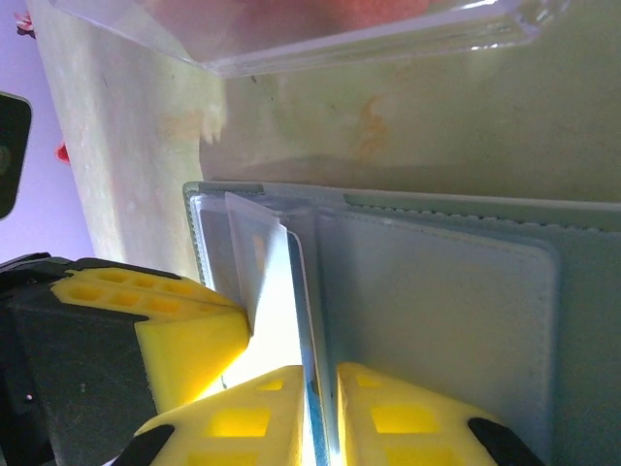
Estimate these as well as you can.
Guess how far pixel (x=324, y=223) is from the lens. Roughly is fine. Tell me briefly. 96mm from the camera.
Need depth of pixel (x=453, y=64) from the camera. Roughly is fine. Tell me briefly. 65mm from the camera.
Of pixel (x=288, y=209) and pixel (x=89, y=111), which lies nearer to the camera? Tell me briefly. Pixel (x=288, y=209) is nearer.
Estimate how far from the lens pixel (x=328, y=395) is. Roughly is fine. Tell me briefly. Roughly 104mm from the viewpoint.
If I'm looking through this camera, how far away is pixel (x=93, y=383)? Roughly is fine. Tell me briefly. 109mm, roughly.
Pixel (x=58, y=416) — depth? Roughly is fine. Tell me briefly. It's roughly 109mm from the lens.
